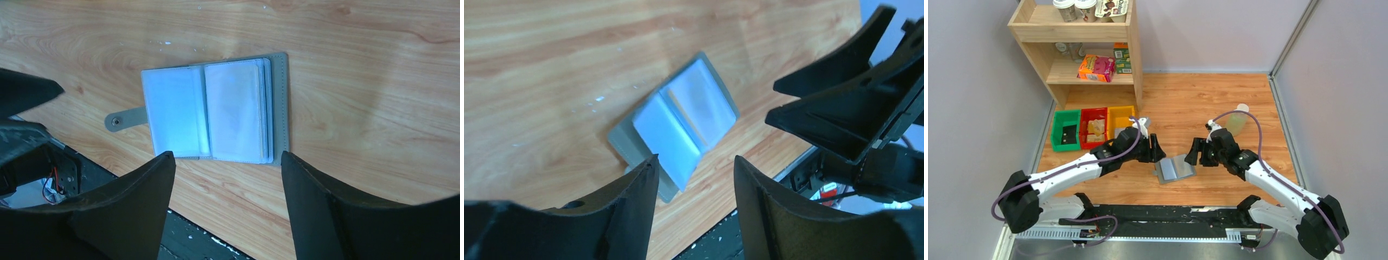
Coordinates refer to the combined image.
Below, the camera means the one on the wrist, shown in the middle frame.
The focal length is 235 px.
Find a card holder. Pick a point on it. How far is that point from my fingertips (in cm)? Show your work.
Where the fingertips would meet: pixel (695, 159), depth: about 14.9 cm
Card holder: pixel (681, 119), depth: about 26.6 cm
Ahead = object depth - fingertip depth = 26.6 - 14.9 = 11.7 cm
Right of the fingertips: about -1.8 cm
Down from the fingertips: about -3.2 cm
Distance = sqrt(ahead^2 + right^2 + down^2) = sqrt(11.7^2 + (-1.8)^2 + (-3.2)^2) = 12.3 cm
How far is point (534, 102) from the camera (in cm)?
20.1
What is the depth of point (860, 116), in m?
0.179
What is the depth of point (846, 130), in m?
0.183
